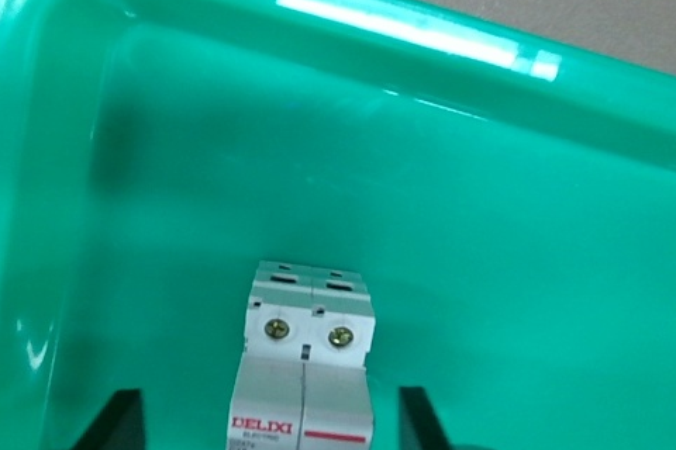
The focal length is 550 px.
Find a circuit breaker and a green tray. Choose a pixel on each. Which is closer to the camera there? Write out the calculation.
Circuit breaker: at (303, 419), depth ≈ 13.3 cm
Green tray: at (37, 151), depth ≈ 15.9 cm
Compare the depths: 13.3 < 15.9
Answer: circuit breaker
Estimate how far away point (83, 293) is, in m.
0.19
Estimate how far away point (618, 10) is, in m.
0.17
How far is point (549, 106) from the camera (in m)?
0.16
